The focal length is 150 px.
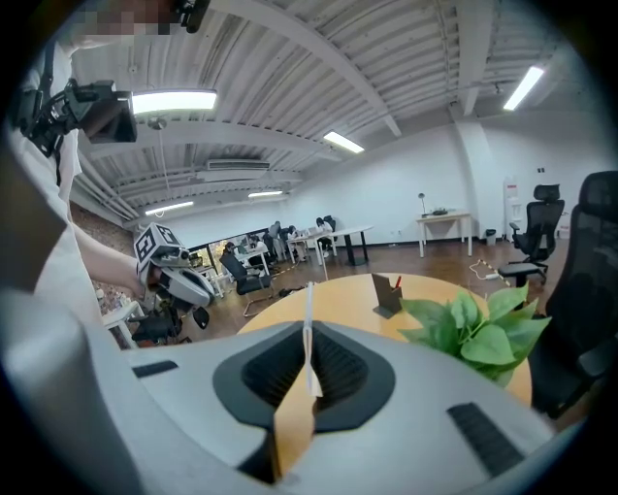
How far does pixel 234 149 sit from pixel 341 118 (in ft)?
7.515

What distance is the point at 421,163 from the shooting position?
259.6 centimetres

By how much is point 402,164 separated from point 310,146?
2.231 meters

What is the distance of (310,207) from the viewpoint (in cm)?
531.8

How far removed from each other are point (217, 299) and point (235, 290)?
0.510m

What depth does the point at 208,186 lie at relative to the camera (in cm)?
389.1

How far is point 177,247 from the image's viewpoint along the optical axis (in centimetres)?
24.1

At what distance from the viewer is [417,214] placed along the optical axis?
3.037 meters

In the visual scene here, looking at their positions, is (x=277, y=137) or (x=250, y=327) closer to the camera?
(x=250, y=327)

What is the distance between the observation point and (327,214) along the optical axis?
16.099 feet

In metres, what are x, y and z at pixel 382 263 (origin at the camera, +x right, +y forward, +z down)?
(1.512, 2.805, 0.330)

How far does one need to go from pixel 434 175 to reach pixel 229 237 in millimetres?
6480

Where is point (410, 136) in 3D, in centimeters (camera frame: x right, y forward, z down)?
(238.0, 249.8, -258.4)

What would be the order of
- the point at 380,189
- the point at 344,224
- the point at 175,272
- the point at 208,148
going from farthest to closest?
the point at 344,224 → the point at 380,189 → the point at 208,148 → the point at 175,272

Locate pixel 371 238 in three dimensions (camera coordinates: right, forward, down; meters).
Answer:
(1.822, 4.091, -0.269)

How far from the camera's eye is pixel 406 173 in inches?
114.18

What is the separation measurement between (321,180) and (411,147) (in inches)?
112.12

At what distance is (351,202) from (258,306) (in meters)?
3.676

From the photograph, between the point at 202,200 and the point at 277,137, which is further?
the point at 202,200

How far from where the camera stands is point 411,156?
2.682 meters

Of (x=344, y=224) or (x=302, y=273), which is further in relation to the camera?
(x=344, y=224)

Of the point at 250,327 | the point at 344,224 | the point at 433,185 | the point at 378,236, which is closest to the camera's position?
the point at 250,327

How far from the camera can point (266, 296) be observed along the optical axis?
2703 millimetres
